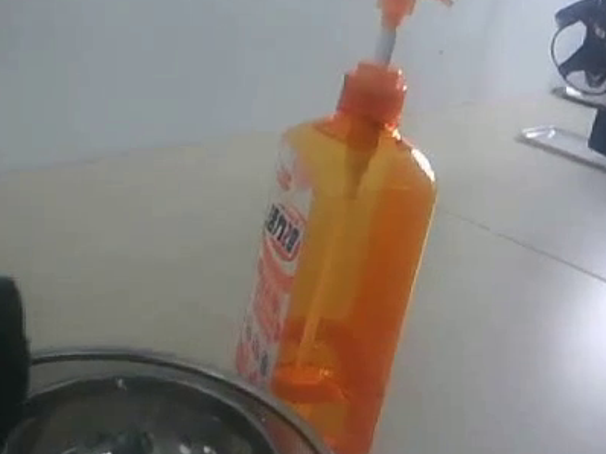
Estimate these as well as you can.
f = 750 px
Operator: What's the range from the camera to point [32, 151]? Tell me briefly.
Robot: Close to 791 millimeters.
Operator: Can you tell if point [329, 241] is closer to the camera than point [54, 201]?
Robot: Yes.
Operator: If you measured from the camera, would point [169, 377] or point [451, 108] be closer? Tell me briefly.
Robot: Should be point [169, 377].
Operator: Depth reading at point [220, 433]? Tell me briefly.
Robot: Maybe 373 millimeters.
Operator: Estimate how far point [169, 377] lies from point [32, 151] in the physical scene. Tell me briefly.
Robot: Somewhere around 487 millimeters.
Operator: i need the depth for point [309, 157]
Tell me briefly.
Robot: Its depth is about 349 millimeters.
